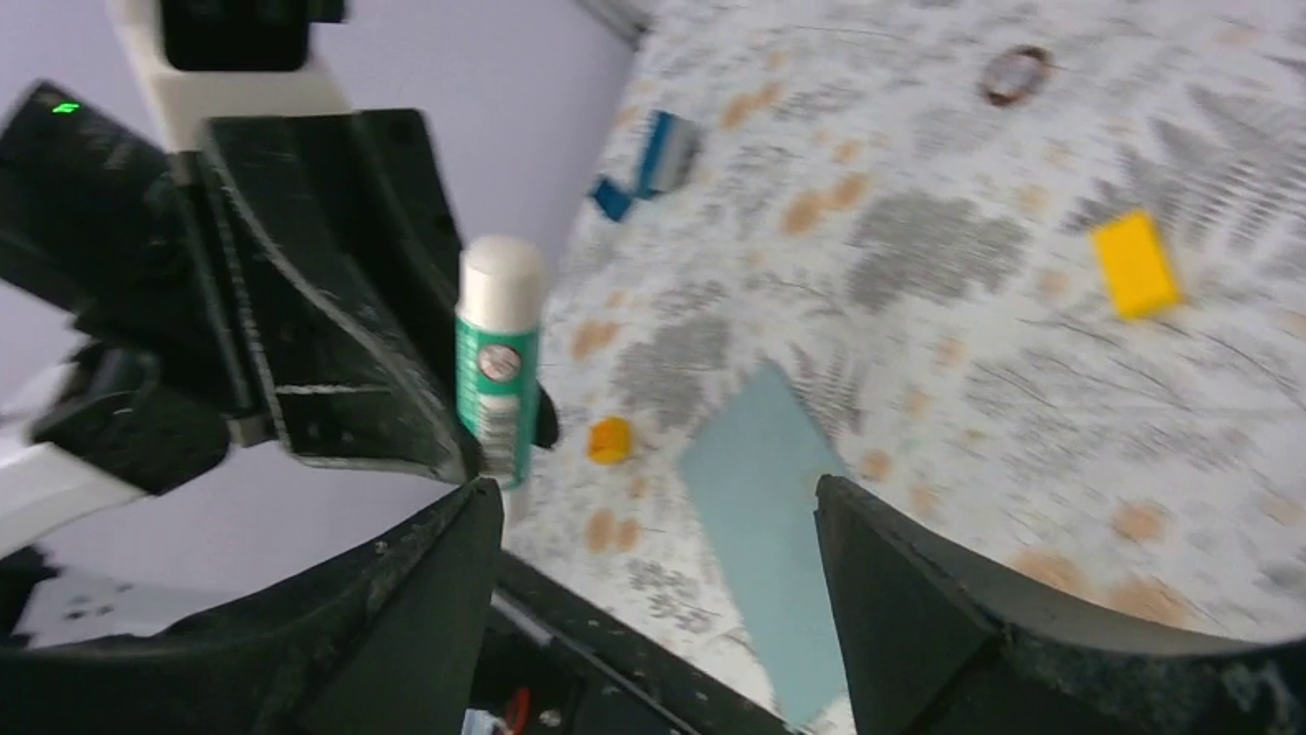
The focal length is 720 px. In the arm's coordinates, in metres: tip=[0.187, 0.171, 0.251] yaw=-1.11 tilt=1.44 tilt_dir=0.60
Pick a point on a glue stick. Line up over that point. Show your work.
Glue stick: at (502, 262)
Going straight down, the gripper lands at: (1114, 639)
Offset right in the picture ~ -0.009 m
Offset up in the picture ~ 0.046 m
Picture right, in the arm's axes = (cos(yaw), sin(yaw)) = (cos(-1.11), sin(-1.11)) = (0.445, -0.896)
Picture up, in the arm's axes = (-sin(yaw), cos(yaw)) = (0.896, 0.445)
Move = offset right * picture right + offset up * picture up = -0.009 * (0.445, -0.896) + 0.046 * (0.896, 0.445) = (0.037, 0.029) m
Target = tip + move = (0.187, 0.171) + (0.037, 0.029) = (0.224, 0.200) m
Length of the move = sqrt(0.037**2 + 0.029**2) = 0.047 m
Already lined up (within 0.02 m)? 0.047 >= 0.02, so no
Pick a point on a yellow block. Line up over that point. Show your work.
Yellow block: at (1141, 287)
Going straight down, the gripper lands at: (1114, 639)
Offset right in the picture ~ 0.056 m
Offset up in the picture ~ 0.147 m
Picture right, in the arm's axes = (cos(yaw), sin(yaw)) = (cos(-1.11), sin(-1.11)) = (0.445, -0.896)
Picture up, in the arm's axes = (-sin(yaw), cos(yaw)) = (0.896, 0.445)
Move = offset right * picture right + offset up * picture up = 0.056 * (0.445, -0.896) + 0.147 * (0.896, 0.445) = (0.157, 0.015) m
Target = tip + move = (0.187, 0.171) + (0.157, 0.015) = (0.344, 0.186) m
Length of the move = sqrt(0.157**2 + 0.015**2) = 0.158 m
Already lined up (within 0.02 m)? 0.158 >= 0.02, so no
